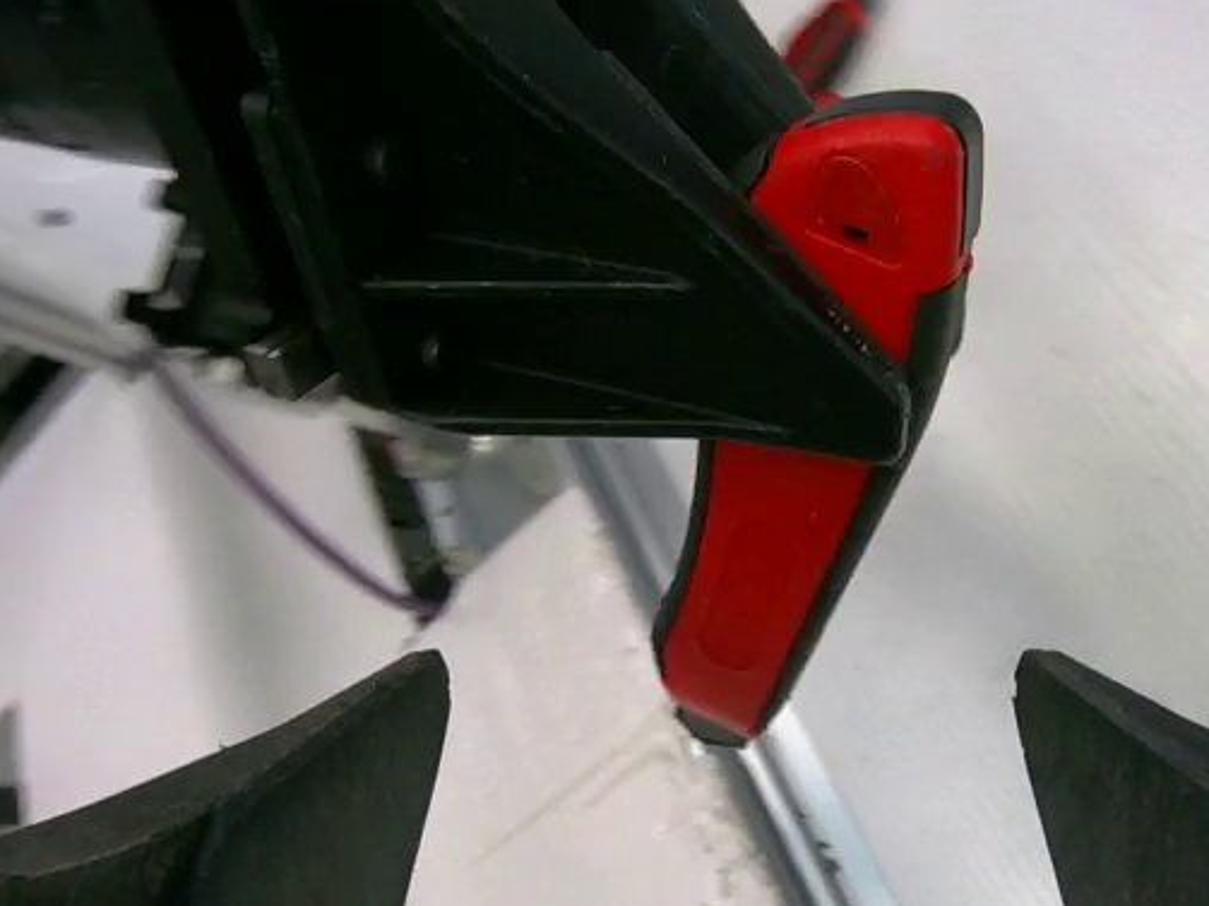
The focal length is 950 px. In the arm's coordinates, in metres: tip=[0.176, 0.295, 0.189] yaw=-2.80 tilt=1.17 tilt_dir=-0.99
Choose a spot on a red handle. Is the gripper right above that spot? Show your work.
Red handle: at (799, 517)
Going straight down, the gripper lands at: (1032, 727)
Error right in the picture ≈ 0.012 m (measured parallel to the ground, though from here the point appears left of the landing spot)
Error up in the picture ≈ 0.024 m
Picture right, in the arm's axes = (cos(yaw), sin(yaw)) = (cos(-2.80), sin(-2.80)) = (-0.942, -0.335)
Picture up, in the arm's axes = (-sin(yaw), cos(yaw)) = (0.335, -0.942)
Move = error right × picture right + error up × picture up = 0.012 × (-0.942, -0.335) + 0.024 × (0.335, -0.942) = (-0.003, -0.027) m
Goal = tip + move = (0.176, 0.295) + (-0.003, -0.027) = (0.173, 0.268) m
Distance to move = √((-0.003)² + (-0.027)²) = 0.027 m
Lined up (within 0.02 m)? 0.027 ≥ 0.02, so no
